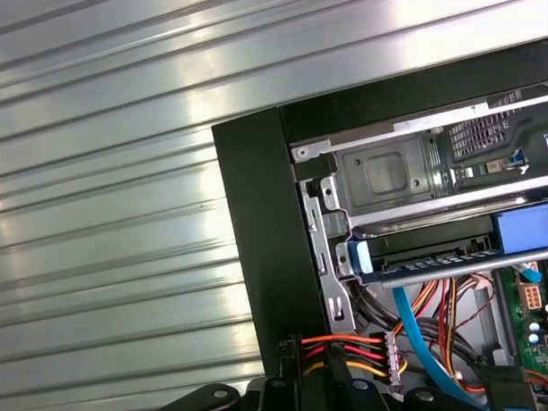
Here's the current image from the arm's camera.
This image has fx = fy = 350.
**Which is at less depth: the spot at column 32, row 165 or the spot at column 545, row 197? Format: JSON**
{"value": "spot at column 545, row 197"}

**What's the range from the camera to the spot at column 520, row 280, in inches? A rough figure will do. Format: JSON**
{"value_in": 12}

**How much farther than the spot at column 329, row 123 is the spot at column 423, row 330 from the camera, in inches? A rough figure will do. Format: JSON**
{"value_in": 4}

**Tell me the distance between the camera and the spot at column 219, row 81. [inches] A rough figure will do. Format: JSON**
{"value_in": 14}

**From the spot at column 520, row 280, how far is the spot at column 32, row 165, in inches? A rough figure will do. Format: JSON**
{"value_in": 19}

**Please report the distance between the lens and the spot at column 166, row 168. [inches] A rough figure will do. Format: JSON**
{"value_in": 14}

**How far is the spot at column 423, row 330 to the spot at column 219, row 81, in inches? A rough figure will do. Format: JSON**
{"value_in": 11}

